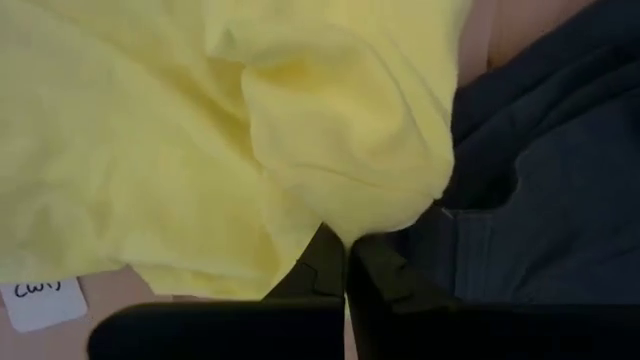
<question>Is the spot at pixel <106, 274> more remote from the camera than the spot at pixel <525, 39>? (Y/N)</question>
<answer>N.</answer>
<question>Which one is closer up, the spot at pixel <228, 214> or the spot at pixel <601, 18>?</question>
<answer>That's the spot at pixel <228, 214>.</answer>
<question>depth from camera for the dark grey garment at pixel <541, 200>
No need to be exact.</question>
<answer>188 mm, roughly.</answer>
